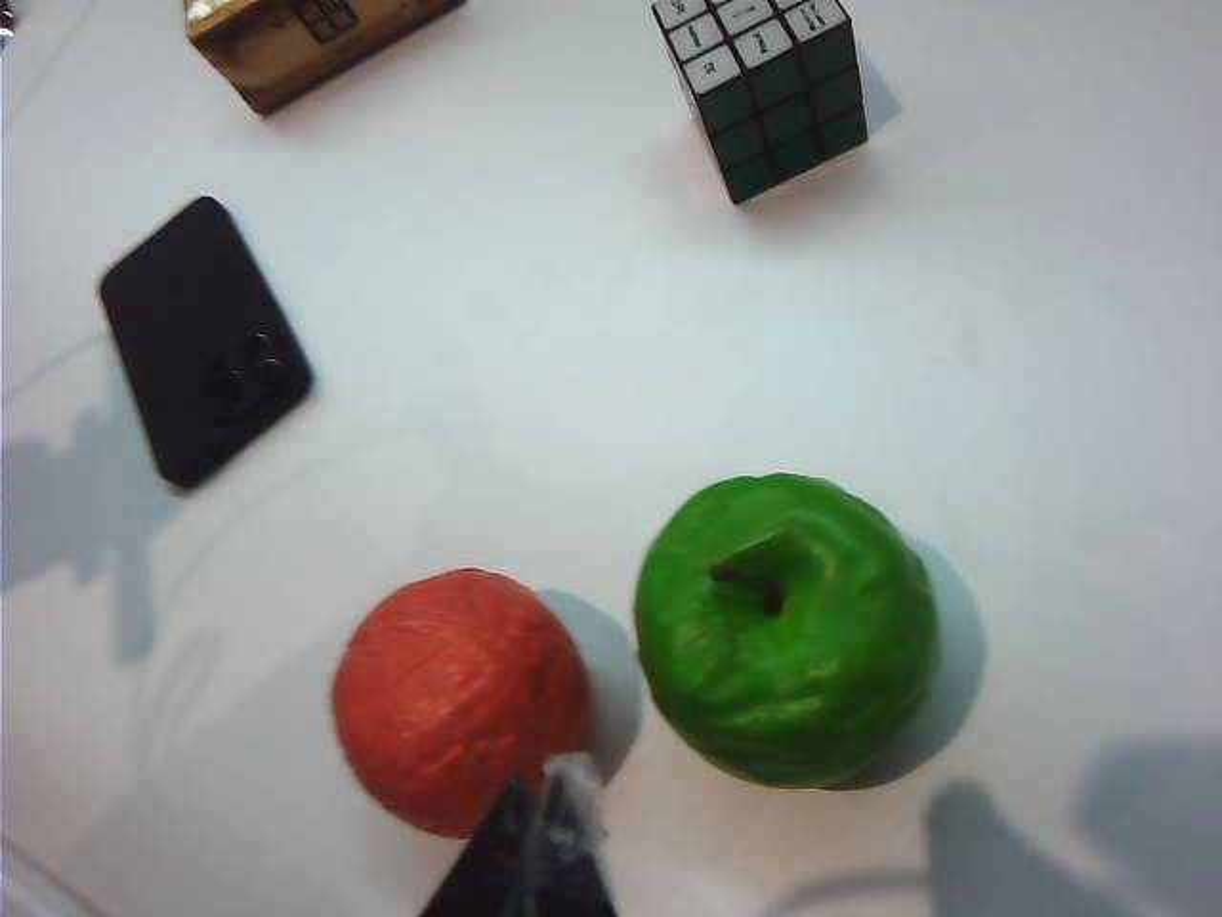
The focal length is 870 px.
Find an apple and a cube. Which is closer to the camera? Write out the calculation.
Apple: at (787, 616), depth ≈ 21.1 cm
Cube: at (766, 67), depth ≈ 30.0 cm
Comparison: 21.1 < 30.0
Closer: apple
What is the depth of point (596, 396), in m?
0.334
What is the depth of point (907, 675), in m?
0.206
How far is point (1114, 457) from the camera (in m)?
0.259
